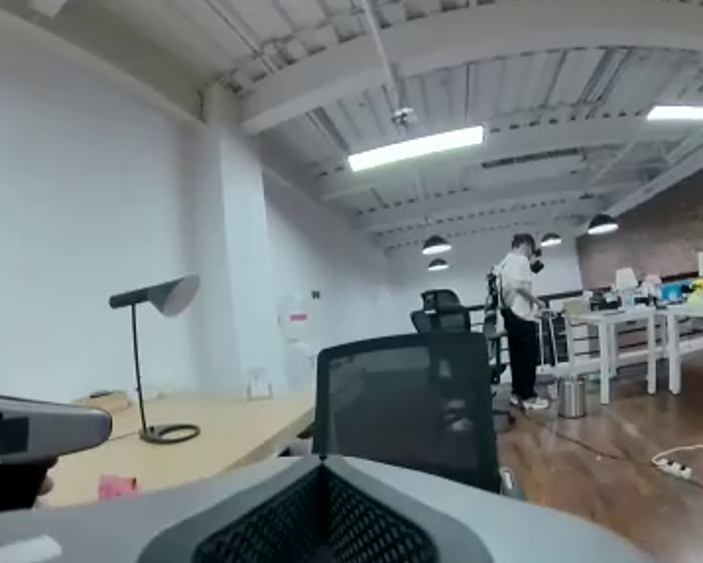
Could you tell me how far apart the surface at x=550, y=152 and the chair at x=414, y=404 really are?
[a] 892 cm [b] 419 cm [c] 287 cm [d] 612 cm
[b]
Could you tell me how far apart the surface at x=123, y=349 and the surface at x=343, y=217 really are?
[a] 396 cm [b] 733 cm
[a]
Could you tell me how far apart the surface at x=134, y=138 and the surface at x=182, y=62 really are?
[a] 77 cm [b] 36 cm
[a]
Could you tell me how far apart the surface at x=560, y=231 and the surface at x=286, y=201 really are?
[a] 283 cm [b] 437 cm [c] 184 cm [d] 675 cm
[b]
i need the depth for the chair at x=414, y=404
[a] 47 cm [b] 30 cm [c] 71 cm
[c]
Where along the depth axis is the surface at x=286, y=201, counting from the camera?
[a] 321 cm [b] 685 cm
[a]
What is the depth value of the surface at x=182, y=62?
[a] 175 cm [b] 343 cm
[a]
